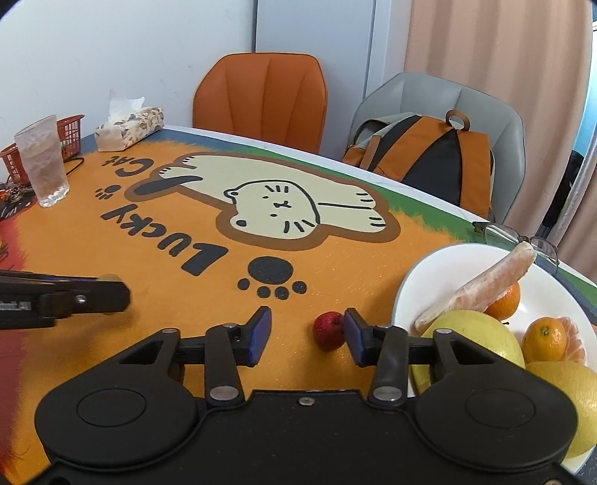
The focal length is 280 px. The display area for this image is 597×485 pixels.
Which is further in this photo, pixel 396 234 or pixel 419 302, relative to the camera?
pixel 396 234

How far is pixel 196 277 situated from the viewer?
21.2 centimetres

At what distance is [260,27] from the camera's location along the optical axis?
83.3cm

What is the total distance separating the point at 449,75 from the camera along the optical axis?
38.72 inches

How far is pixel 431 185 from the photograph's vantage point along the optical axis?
0.513 metres

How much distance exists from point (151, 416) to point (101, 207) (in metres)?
0.339

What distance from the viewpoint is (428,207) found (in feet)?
1.073

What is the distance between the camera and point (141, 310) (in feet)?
0.591

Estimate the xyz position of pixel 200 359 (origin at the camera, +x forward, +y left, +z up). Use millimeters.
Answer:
(86, 37, -39)

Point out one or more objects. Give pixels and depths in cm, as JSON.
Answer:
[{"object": "red fruit", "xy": [328, 329], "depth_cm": 16.4}]

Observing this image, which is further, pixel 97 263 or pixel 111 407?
pixel 97 263

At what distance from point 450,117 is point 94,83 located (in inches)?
36.42

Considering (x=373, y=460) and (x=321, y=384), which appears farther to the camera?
(x=321, y=384)

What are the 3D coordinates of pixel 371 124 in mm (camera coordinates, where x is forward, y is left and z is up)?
(640, -164, 309)

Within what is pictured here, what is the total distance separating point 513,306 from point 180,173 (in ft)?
1.344

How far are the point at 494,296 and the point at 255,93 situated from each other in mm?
973

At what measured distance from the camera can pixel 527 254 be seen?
0.135 m

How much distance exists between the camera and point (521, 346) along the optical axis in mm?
155
